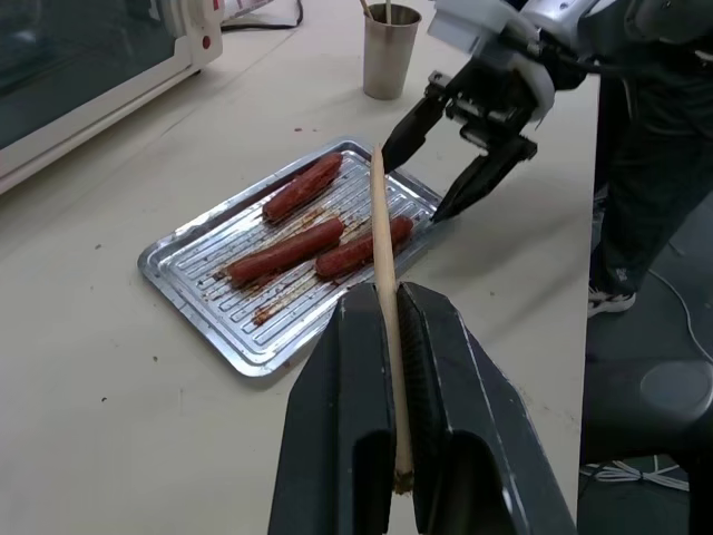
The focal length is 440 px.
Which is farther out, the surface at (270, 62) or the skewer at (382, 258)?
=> The surface at (270, 62).
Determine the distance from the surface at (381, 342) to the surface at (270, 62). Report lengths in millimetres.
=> 542 millimetres.
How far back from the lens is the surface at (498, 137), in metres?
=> 0.313 metres.
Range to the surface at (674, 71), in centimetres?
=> 28.9 centimetres.
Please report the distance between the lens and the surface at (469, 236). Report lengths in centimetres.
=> 34.8 centimetres.
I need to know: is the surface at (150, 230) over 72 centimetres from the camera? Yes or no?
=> No.
